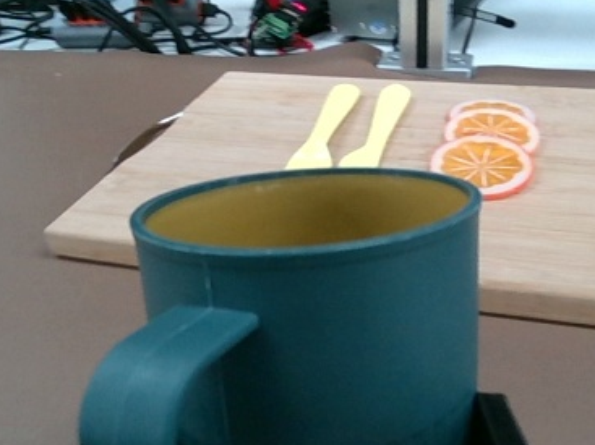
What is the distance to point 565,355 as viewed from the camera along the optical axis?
0.819 feet

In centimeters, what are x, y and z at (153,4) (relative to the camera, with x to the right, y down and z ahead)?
(-16.0, -24.5, 71.0)

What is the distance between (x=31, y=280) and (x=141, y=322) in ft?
0.25

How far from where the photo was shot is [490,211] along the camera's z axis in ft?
1.03

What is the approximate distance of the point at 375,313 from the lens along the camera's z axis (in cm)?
10.7

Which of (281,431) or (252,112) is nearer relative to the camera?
(281,431)

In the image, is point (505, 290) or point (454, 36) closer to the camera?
point (505, 290)

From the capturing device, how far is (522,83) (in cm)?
49.2

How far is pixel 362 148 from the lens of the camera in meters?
0.39

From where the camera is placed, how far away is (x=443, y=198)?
0.465 feet

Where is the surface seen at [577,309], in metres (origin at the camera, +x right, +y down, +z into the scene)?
(0.120, 0.038, 0.260)

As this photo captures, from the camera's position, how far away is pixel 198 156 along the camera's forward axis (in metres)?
0.40

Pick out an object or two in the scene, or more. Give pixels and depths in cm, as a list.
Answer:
- cup [321,324]: 10.6 cm

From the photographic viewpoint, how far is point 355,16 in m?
0.64

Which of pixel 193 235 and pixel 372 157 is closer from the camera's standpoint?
pixel 193 235

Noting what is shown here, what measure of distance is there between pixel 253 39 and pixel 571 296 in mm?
474

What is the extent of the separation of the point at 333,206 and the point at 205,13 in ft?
2.12
